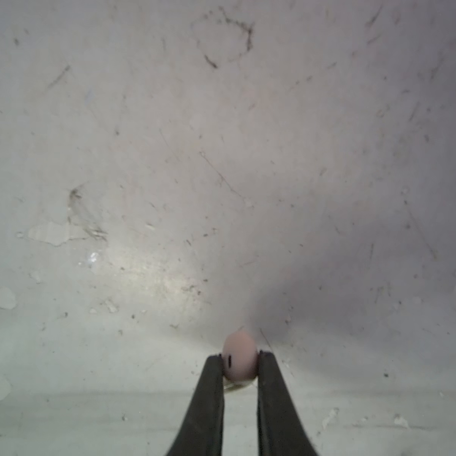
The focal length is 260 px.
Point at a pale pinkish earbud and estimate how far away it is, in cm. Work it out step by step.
Location: (238, 349)
Edges: (222, 357), (257, 354)
Size in pixels = sqrt((257 - 222)^2 + (357 - 354)^2) = 35 px
Physical size ≈ 1.3 cm
Depth = focal length * physical size / size in pixels = 260 * 1.3 / 35 = 9.7 cm
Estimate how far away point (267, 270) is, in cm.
11.6
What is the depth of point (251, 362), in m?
0.09
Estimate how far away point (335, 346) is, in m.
0.12
